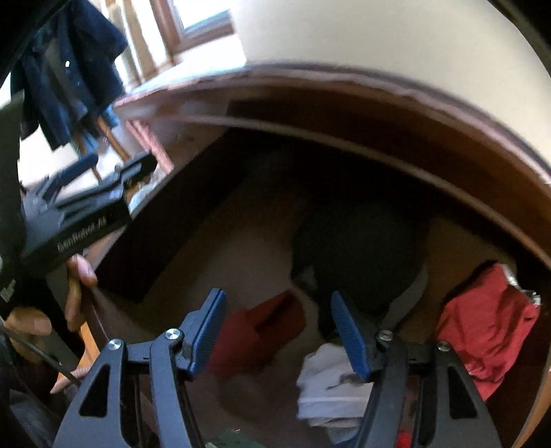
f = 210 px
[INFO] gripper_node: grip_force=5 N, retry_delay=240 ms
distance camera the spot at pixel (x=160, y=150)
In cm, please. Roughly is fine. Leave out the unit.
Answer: 48
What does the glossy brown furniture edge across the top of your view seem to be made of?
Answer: Wood
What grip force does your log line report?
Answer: 5 N
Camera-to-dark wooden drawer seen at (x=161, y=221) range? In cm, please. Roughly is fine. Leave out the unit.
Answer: 18
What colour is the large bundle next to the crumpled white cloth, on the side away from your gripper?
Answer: Black
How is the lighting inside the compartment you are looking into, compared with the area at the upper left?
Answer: The compartment is dim and shadowed, while the upper left is brightly lit.
